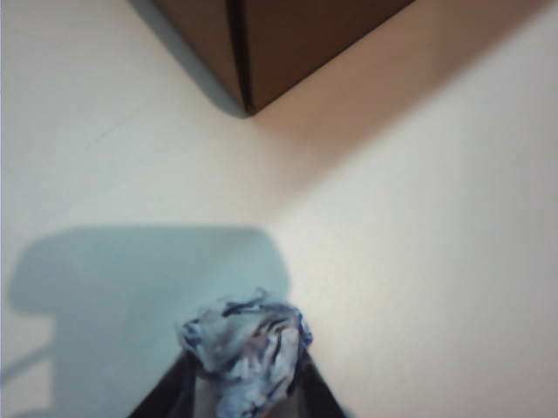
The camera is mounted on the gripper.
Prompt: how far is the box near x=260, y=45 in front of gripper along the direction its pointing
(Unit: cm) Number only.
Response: 4.5

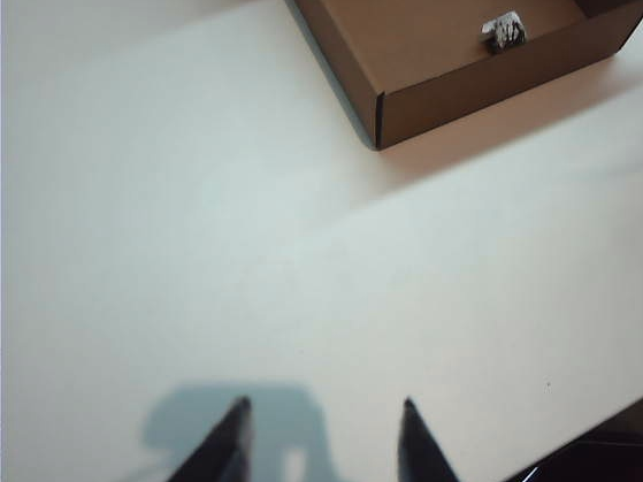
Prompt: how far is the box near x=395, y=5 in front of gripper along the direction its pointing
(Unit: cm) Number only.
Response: 37.3

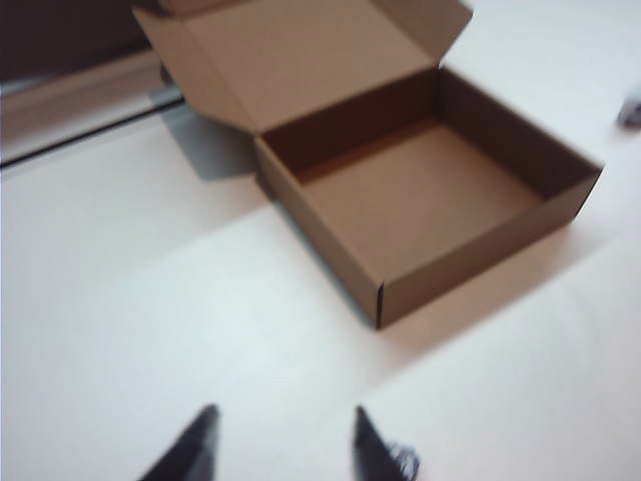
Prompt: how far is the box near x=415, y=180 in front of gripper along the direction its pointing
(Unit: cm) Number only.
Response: 34.2

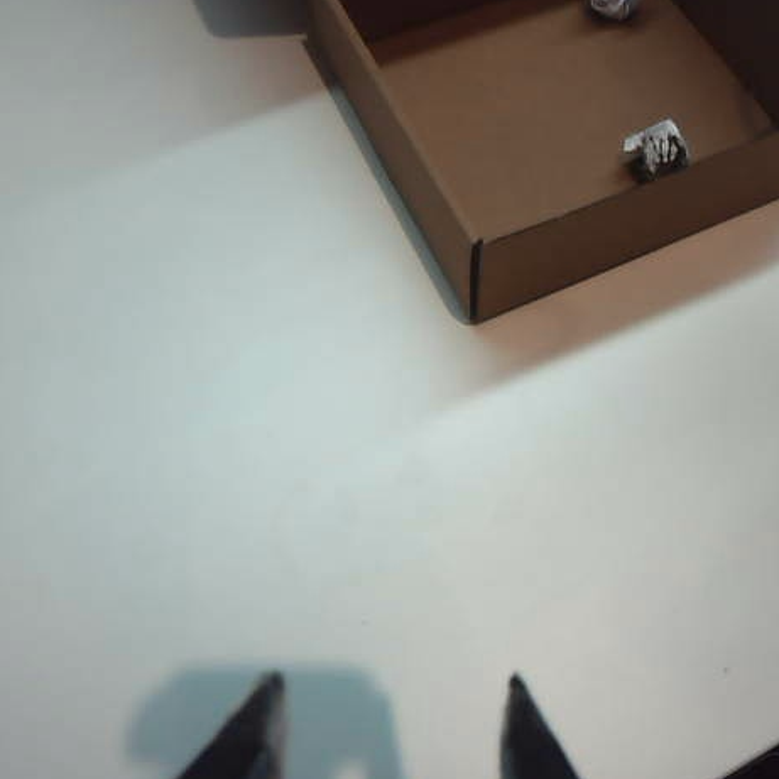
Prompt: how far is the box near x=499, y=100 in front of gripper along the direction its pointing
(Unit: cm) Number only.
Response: 38.0

